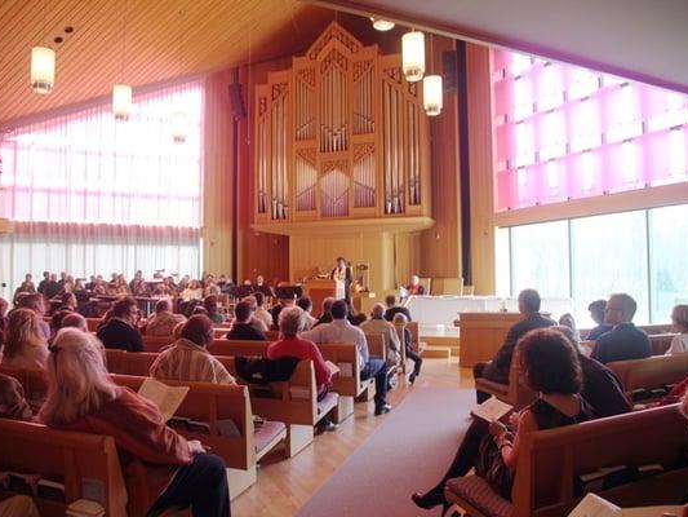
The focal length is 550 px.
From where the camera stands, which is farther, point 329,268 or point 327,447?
point 329,268

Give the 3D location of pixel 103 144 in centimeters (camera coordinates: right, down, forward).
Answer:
(-579, -275, 1299)

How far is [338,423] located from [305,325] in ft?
3.75

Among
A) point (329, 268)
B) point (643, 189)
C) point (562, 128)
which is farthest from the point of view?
point (329, 268)

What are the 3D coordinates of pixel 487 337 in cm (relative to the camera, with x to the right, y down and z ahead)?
(185, 103, 711)

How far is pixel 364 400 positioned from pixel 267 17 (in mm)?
9452

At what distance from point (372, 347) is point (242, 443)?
2.79 meters

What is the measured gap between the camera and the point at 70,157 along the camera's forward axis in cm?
1273

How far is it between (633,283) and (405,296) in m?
3.92

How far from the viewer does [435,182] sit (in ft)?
40.6

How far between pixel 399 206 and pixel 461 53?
384 centimetres

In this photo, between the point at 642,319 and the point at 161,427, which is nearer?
the point at 161,427

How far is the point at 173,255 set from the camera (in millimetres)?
13566

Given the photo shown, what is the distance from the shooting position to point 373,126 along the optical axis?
1184cm

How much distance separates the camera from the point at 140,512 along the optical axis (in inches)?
80.4

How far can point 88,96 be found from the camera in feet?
39.9

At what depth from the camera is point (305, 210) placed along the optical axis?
12.2m

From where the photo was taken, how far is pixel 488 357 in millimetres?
7122

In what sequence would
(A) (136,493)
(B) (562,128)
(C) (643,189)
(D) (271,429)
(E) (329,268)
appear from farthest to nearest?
1. (E) (329,268)
2. (B) (562,128)
3. (C) (643,189)
4. (D) (271,429)
5. (A) (136,493)

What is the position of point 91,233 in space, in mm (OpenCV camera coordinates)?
(-5986, -595, 12733)

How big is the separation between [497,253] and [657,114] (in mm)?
4083

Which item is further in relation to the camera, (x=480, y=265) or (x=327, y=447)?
(x=480, y=265)

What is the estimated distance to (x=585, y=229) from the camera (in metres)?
9.99
